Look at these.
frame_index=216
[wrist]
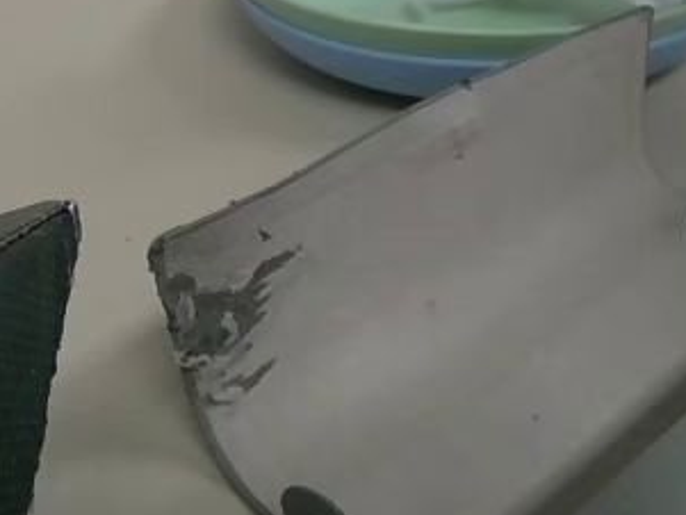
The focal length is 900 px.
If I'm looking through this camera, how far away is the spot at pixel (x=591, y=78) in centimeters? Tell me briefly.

Close to 23.2cm.

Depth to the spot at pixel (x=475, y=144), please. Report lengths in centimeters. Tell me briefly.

Roughly 21.4cm from the viewpoint.

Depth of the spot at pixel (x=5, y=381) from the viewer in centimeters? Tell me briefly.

It's roughly 8.0cm from the lens.

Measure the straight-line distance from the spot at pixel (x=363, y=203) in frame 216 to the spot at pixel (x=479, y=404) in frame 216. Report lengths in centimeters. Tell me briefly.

It comes to 5.0cm.

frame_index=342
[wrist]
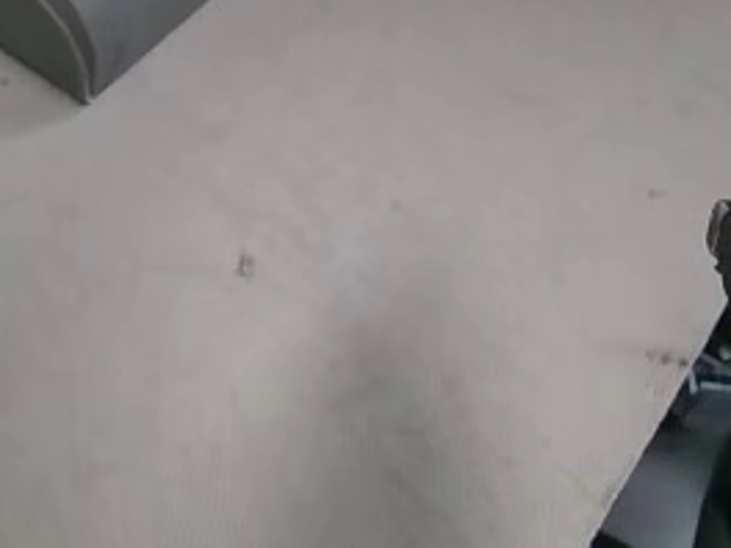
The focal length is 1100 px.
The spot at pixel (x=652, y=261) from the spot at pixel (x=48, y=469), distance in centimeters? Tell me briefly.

It comes to 9.8cm.

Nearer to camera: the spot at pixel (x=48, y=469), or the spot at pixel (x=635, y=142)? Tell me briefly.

The spot at pixel (x=48, y=469), it seems.

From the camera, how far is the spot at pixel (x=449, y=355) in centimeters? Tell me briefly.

16.7cm, roughly.

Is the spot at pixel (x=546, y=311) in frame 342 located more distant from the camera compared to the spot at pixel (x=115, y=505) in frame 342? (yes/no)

yes

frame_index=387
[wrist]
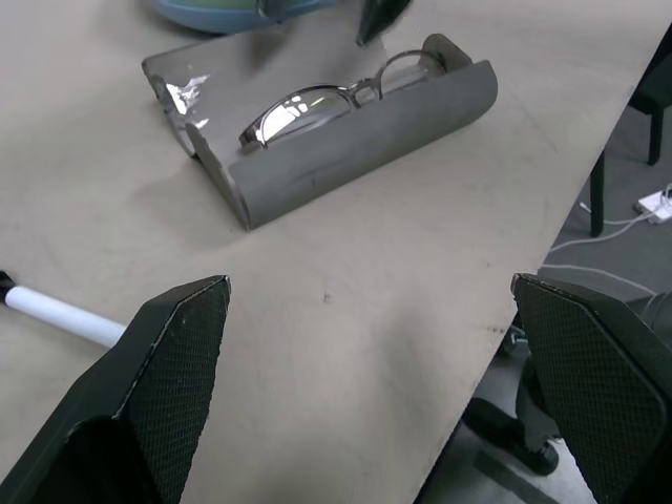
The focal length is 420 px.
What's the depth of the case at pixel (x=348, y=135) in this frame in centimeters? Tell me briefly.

18.6cm, roughly.

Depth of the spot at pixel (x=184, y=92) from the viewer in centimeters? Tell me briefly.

21.6cm from the camera.

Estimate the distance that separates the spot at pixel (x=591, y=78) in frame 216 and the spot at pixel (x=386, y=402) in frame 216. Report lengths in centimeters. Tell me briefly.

Straight line: 9.9cm.

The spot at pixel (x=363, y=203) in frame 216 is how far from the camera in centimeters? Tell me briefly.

That's 19.6cm.

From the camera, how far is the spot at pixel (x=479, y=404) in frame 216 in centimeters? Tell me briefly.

20.1cm from the camera.

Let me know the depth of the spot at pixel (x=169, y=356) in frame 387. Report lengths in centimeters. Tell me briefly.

6.8cm, roughly.

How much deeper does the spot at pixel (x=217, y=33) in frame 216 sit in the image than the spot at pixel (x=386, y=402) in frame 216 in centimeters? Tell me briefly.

Close to 14.8cm.

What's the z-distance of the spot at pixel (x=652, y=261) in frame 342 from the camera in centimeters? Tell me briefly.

It's 18.0cm away.

